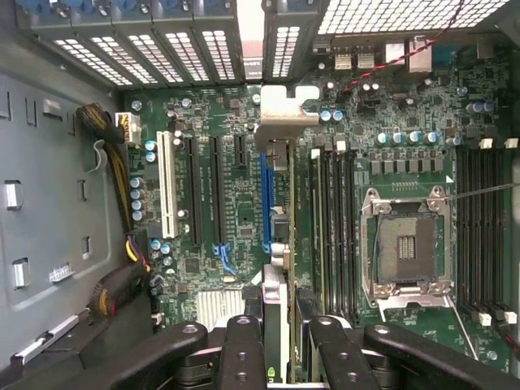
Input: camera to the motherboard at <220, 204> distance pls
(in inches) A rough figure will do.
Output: Roughly 10 in
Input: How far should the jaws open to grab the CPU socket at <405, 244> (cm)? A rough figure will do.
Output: Roughly 8 cm
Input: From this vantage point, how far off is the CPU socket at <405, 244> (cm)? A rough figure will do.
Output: Roughly 27 cm
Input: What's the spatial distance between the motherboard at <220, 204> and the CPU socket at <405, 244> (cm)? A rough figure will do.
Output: Roughly 16 cm
